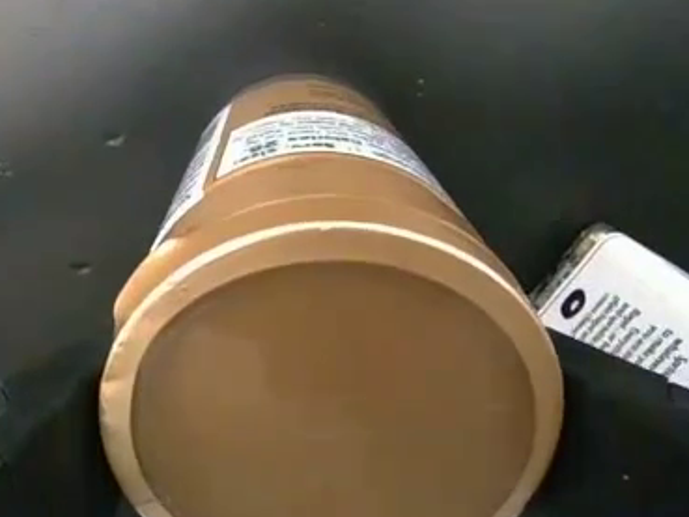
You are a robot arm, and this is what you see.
In this image, the depth of pixel (493,148) is roughly 6.9 inches.
The nearer to the camera, of pixel (441,458) and pixel (521,139), is pixel (441,458).
The image puts the brown jar at (331,387) at a depth of 3.0 inches.
Pixel (83,215) sits 6.7 inches from the camera.
The actual distance between pixel (219,129) and the brown jar at (331,387) is close to 3.1 inches.
